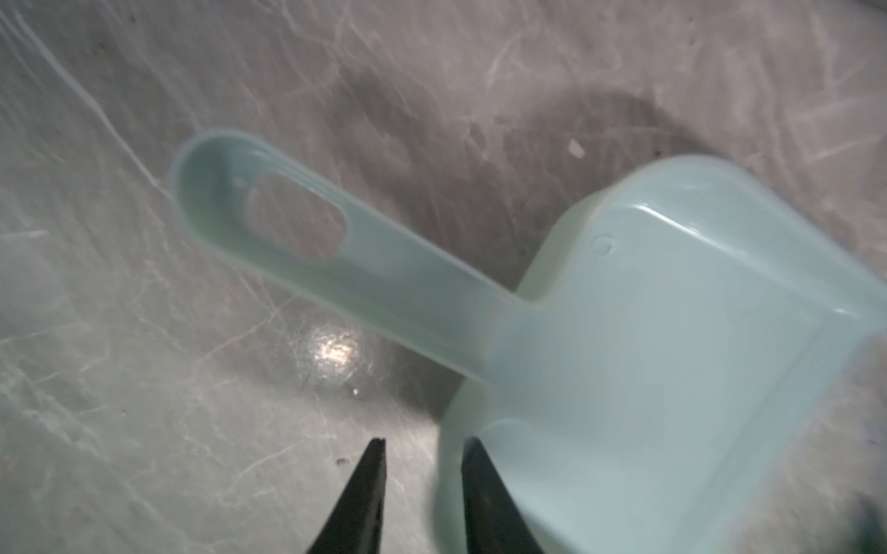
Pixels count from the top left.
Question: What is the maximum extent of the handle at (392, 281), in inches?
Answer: 5 inches.

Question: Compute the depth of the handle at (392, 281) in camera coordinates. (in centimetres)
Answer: It's about 10 centimetres away.

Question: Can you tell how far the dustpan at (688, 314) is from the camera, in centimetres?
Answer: Maybe 10 centimetres.

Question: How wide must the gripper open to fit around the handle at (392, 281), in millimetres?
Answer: It's about 35 millimetres across.

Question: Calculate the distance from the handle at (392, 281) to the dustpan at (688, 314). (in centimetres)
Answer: Approximately 10 centimetres.

